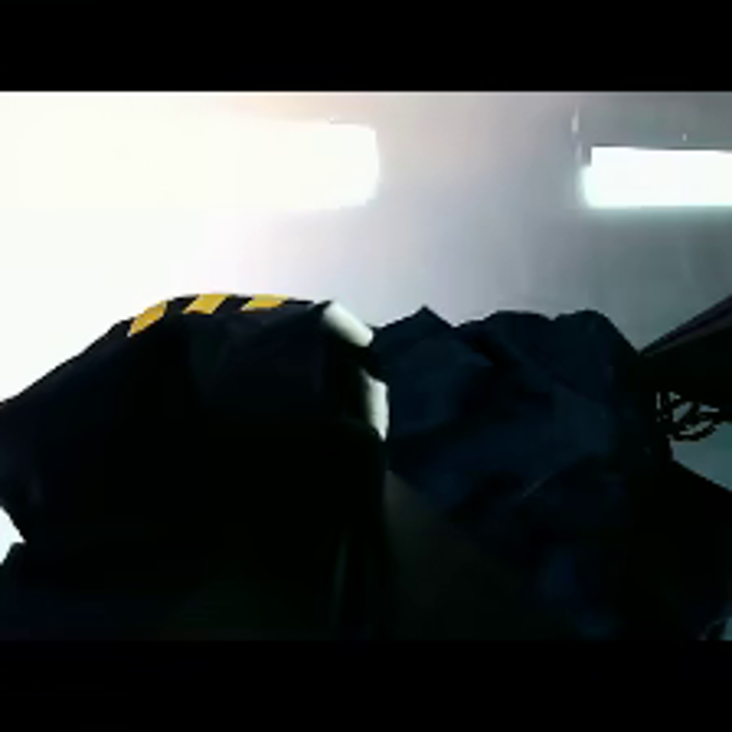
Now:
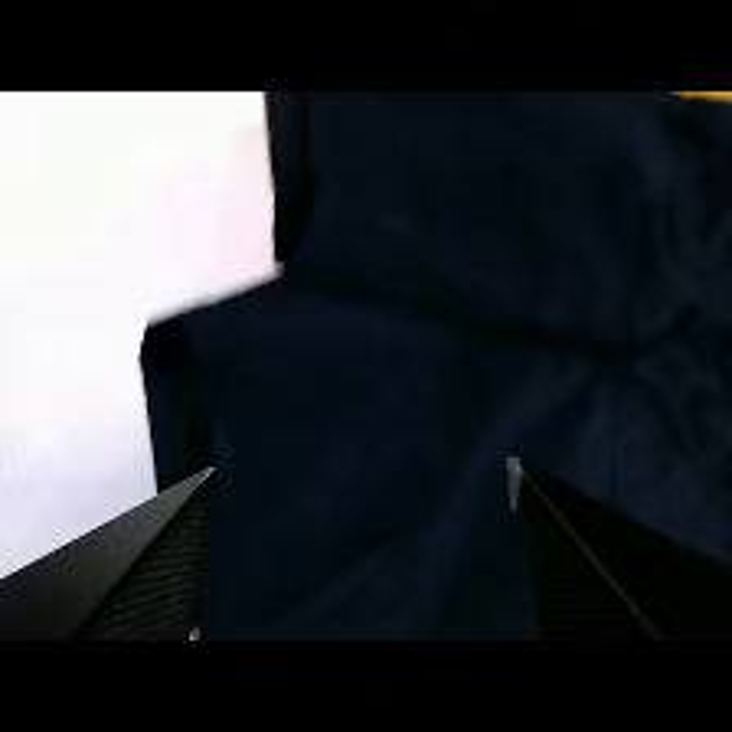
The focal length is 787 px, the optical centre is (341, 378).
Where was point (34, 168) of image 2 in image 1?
out of view
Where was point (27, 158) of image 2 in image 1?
out of view
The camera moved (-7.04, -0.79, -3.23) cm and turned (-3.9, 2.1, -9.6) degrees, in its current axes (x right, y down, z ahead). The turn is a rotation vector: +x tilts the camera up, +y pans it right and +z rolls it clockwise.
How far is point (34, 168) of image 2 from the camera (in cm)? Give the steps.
Same point in image 1: out of view, so can't triangulate
Depth by eye ~ 28.3 cm
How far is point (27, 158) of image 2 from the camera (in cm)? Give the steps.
Same point in image 1: out of view, so can't triangulate
Depth by eye ~ 28.2 cm
